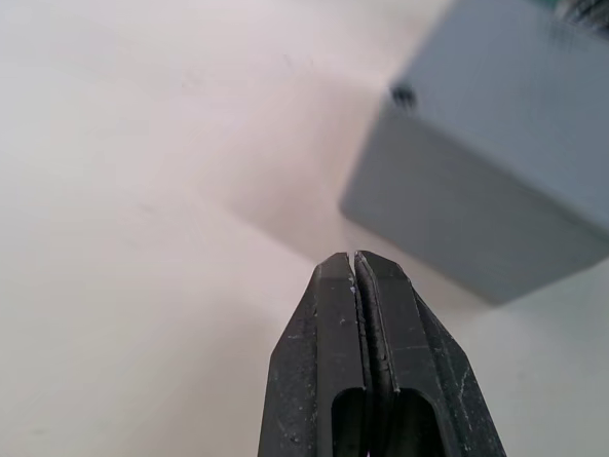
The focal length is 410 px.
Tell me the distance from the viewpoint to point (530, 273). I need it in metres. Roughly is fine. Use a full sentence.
The distance from the camera to point (530, 273) is 0.12 m.

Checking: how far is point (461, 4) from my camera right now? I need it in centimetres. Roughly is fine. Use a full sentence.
The camera is separated from point (461, 4) by 12 cm.

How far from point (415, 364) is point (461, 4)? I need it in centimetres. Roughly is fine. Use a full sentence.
Measured point to point, point (461, 4) and point (415, 364) are 11 cm apart.

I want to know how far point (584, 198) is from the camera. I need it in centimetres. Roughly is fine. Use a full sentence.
The z-distance from the camera to point (584, 198) is 9 cm.

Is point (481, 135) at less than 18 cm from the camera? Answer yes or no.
Yes

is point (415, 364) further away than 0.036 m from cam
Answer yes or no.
Yes

